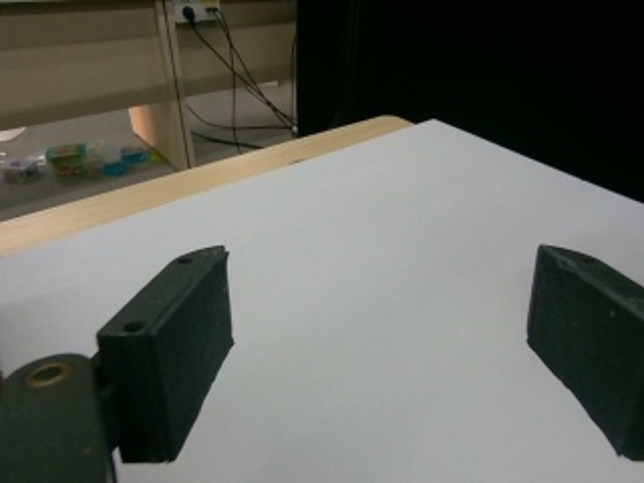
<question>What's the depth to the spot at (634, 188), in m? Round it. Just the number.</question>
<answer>0.84</answer>
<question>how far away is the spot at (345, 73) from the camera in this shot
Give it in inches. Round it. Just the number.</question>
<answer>54</answer>
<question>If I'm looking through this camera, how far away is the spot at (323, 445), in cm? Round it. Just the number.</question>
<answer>26</answer>
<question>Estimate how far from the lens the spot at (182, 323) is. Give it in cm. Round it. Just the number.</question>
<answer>8</answer>
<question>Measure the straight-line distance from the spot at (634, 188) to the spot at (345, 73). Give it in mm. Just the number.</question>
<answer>882</answer>
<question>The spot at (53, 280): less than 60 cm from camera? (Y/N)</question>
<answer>Y.</answer>
